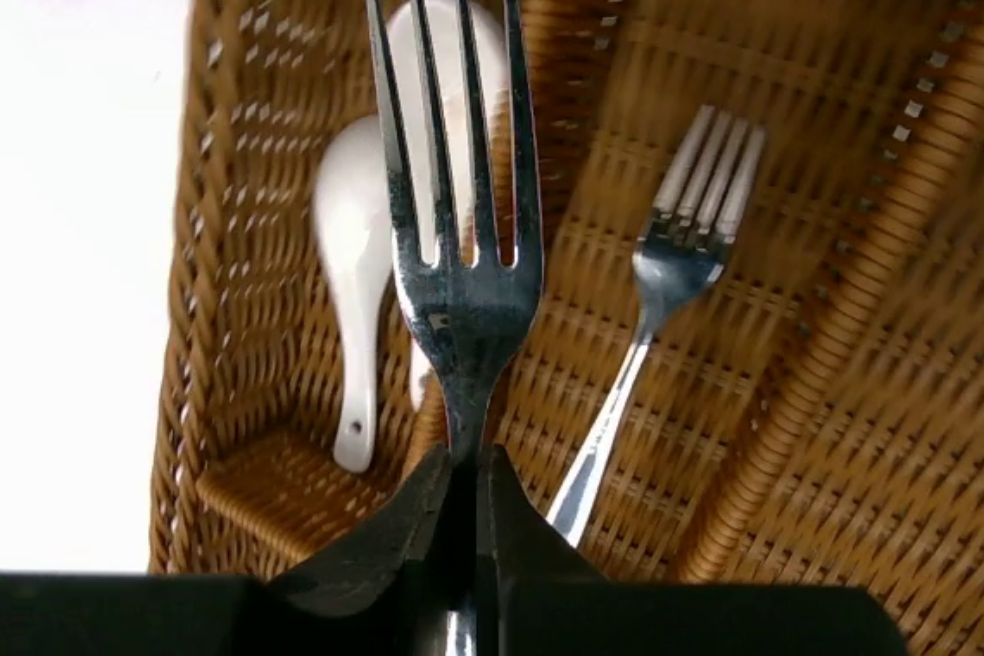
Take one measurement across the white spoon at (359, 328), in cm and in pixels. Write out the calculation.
Physical span ≈ 12.6 cm
Edges: (344, 130), (370, 461)
Apparent span = √((370 − 344)² + (461 − 130)²) = 332 px
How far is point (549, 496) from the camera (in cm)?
25.1
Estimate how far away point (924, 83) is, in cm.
16.6
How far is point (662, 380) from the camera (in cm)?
21.8
